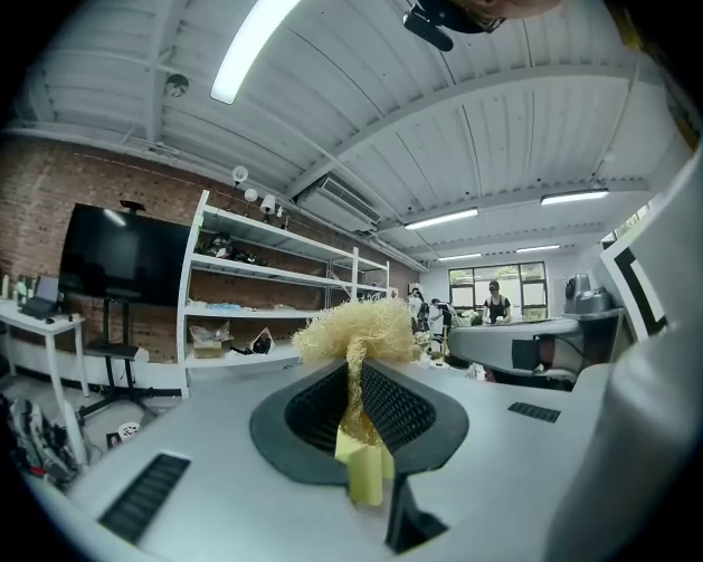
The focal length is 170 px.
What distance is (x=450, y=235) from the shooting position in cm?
396.4

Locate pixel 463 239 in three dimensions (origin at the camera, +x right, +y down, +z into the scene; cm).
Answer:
(311.5, -113.7, 411.4)

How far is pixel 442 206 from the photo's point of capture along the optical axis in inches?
106.54

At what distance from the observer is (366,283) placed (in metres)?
3.787

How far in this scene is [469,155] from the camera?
4.995 feet

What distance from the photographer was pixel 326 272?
9.559ft

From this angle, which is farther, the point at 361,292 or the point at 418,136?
the point at 361,292

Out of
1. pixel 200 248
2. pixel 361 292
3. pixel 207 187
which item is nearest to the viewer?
pixel 200 248

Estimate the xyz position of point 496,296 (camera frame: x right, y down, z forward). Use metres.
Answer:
(2.315, 0.268, 2.197)

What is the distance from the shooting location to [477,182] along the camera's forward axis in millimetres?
1928

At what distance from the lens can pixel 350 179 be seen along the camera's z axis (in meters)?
2.244

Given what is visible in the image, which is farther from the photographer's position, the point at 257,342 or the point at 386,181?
the point at 386,181

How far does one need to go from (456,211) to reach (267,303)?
3118 millimetres

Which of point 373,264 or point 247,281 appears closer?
point 247,281

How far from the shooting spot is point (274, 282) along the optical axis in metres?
2.220

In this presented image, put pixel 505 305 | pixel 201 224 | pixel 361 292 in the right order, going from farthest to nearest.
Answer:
pixel 361 292 > pixel 505 305 > pixel 201 224

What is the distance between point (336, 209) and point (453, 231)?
3043mm

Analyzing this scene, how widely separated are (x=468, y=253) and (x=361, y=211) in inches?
158.93

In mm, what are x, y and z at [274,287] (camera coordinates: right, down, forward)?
(-1068, 97, 2220)

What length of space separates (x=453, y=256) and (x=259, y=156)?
519.4 cm

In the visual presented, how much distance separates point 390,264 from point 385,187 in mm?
2820

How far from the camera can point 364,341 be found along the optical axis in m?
0.103

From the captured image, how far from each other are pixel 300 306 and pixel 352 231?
188.2 centimetres
